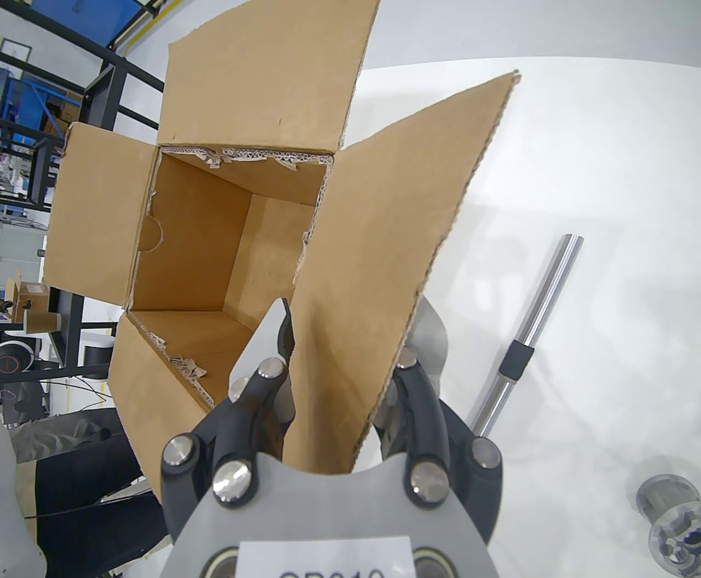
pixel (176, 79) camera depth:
29.5 cm
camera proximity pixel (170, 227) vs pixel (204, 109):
Pixel (204, 109)
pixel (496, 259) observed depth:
25.3 cm
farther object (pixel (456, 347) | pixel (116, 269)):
Pixel (116, 269)
